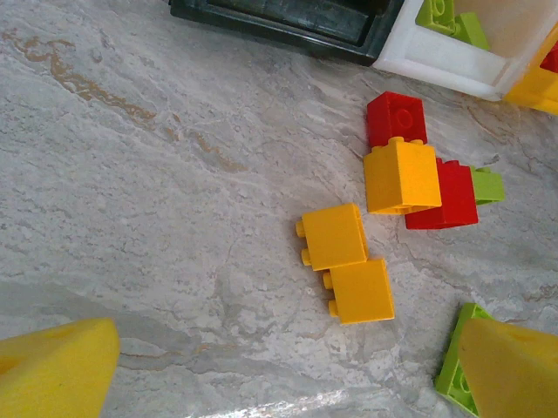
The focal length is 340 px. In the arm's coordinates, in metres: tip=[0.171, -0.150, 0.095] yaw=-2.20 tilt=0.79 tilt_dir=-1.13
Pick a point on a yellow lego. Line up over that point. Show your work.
Yellow lego: at (399, 169)
Where the gripper would land: (212, 315)
Gap right in the picture: about 0.097 m
Gap up in the picture: about 0.081 m
Picture right, in the arm's axes = (cos(yaw), sin(yaw)) = (cos(-2.20), sin(-2.20)) = (-0.589, -0.808)
Picture up, in the arm's axes = (-sin(yaw), cos(yaw)) = (0.808, -0.589)
Move = gap right * picture right + gap up * picture up = 0.097 * (-0.589, -0.808) + 0.081 * (0.808, -0.589) = (0.008, -0.126) m
New position = tip + move = (0.171, -0.150) + (0.008, -0.126) = (0.179, -0.276) m
Length of the move = sqrt(0.008^2 + (-0.126)^2) = 0.126 m
Lined up before the move (within 0.02 m)? 0.126 >= 0.02, so no
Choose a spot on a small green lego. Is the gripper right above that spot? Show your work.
Small green lego: at (486, 182)
Where the gripper would land: (212, 315)
Gap right in the picture: about 0.175 m
Gap up in the picture: about 0.084 m
Picture right, in the arm's axes = (cos(yaw), sin(yaw)) = (cos(-2.20), sin(-2.20)) = (-0.589, -0.808)
Picture up, in the arm's axes = (-sin(yaw), cos(yaw)) = (0.808, -0.589)
Move = gap right * picture right + gap up * picture up = 0.175 * (-0.589, -0.808) + 0.084 * (0.808, -0.589) = (-0.035, -0.191) m
New position = tip + move = (0.171, -0.150) + (-0.035, -0.191) = (0.136, -0.341) m
Length of the move = sqrt((-0.035)^2 + (-0.191)^2) = 0.194 m
Lined up (within 0.02 m)? 0.194 >= 0.02, so no
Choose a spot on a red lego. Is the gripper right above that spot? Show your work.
Red lego: at (396, 115)
Where the gripper would land: (212, 315)
Gap right in the picture: about 0.106 m
Gap up in the picture: about 0.122 m
Picture right, in the arm's axes = (cos(yaw), sin(yaw)) = (cos(-2.20), sin(-2.20)) = (-0.589, -0.808)
Picture up, in the arm's axes = (-sin(yaw), cos(yaw)) = (0.808, -0.589)
Move = gap right * picture right + gap up * picture up = 0.106 * (-0.589, -0.808) + 0.122 * (0.808, -0.589) = (0.036, -0.158) m
New position = tip + move = (0.171, -0.150) + (0.036, -0.158) = (0.207, -0.308) m
Length of the move = sqrt(0.036^2 + (-0.158)^2) = 0.162 m
Lined up (within 0.02 m)? 0.162 >= 0.02, so no
